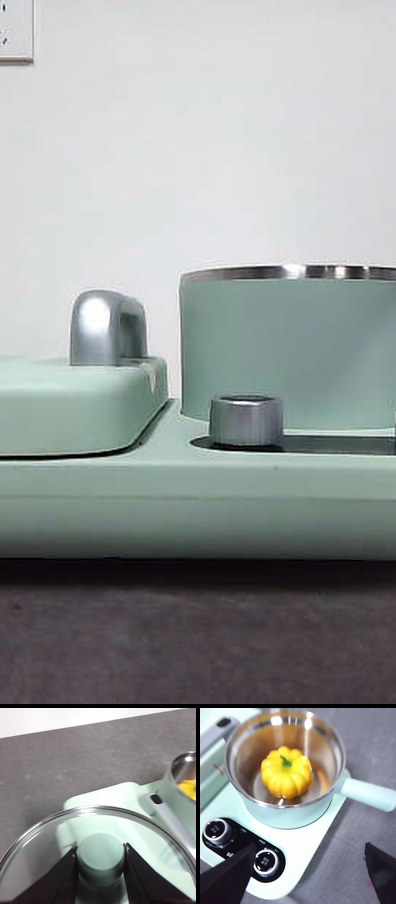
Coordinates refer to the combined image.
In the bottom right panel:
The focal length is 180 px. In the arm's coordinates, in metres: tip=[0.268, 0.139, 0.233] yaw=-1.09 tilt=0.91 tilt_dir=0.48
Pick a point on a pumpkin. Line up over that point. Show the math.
Pumpkin: pixel (286, 771)
Where the gripper would land: (308, 888)
Gap right in the picture ≈ -0.035 m
Gap up in the picture ≈ 0.142 m
Picture right, in the arm's axes = (cos(yaw), sin(yaw)) = (cos(-1.09), sin(-1.09)) = (0.462, -0.887)
Picture up, in the arm's axes = (-sin(yaw), cos(yaw)) = (0.887, 0.462)
Move = gap right * picture right + gap up * picture up = -0.035 * (0.462, -0.887) + 0.142 * (0.887, 0.462) = (0.110, 0.097) m
New position = tip + move = (0.268, 0.139) + (0.110, 0.097) = (0.378, 0.236) m
Length of the move = sqrt(0.110^2 + 0.097^2) = 0.147 m
Lined up before moving (within 0.02 m)? 0.147 >= 0.02, so no
